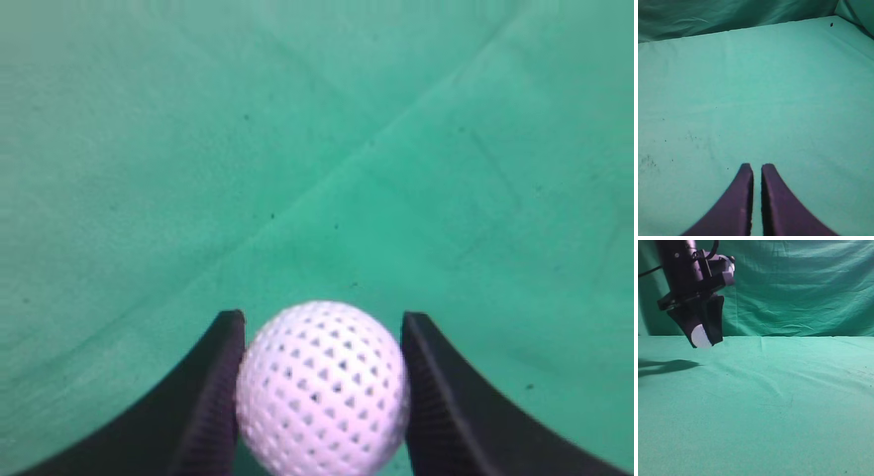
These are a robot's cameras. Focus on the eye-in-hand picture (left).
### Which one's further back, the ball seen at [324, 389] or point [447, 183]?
Point [447, 183].

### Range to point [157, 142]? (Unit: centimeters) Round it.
About 13 centimeters.

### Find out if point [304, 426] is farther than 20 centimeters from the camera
No.

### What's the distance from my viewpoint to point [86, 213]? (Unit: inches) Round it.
About 5 inches.

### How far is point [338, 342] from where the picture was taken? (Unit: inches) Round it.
About 4 inches.

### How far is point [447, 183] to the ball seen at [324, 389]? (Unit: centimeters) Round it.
About 9 centimeters.

